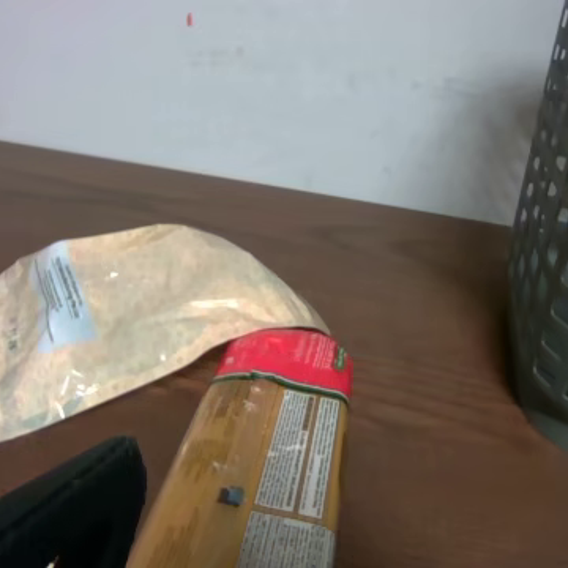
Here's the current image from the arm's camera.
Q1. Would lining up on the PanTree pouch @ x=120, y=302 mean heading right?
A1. No.

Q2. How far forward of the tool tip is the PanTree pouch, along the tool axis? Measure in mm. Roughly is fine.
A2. 219

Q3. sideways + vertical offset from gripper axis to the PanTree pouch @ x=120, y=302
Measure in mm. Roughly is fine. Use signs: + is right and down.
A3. [-152, 83]

